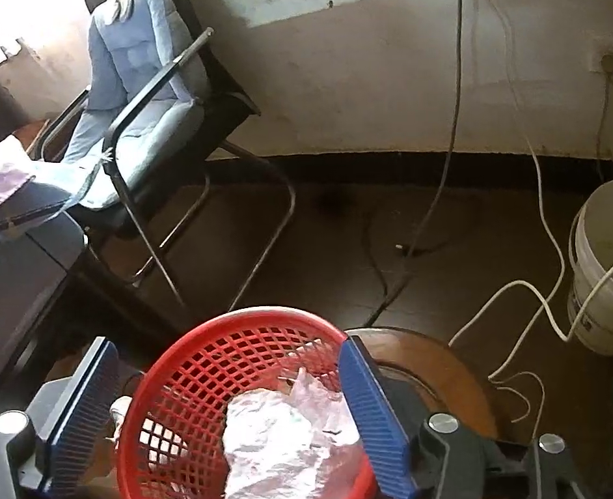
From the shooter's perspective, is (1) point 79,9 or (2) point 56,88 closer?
(1) point 79,9

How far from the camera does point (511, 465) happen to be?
7.3 centimetres

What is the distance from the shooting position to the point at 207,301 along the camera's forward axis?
3.716 ft

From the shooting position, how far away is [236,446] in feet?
0.973

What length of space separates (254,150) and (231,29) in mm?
434

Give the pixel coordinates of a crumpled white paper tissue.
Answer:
(280, 456)

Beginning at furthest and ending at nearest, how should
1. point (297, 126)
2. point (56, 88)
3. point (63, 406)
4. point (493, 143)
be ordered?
point (56, 88) > point (297, 126) > point (493, 143) > point (63, 406)

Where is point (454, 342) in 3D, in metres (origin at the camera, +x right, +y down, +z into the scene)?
(0.326, 0.198, 0.811)

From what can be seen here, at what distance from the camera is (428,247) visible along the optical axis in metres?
0.994

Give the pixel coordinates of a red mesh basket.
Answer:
[163, 384]

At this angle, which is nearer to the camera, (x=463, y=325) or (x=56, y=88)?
(x=463, y=325)

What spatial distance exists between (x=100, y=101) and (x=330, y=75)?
2.252 feet

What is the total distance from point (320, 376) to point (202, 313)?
2.764 ft

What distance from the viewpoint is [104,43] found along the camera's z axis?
91.9cm

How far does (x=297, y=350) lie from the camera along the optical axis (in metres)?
0.328

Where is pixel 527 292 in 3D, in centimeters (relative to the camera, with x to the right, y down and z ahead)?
(50.7, 9.6, 80.9)

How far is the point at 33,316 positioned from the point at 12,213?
97 mm

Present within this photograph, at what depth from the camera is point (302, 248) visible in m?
1.144

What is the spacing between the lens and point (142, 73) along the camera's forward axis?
0.950 meters
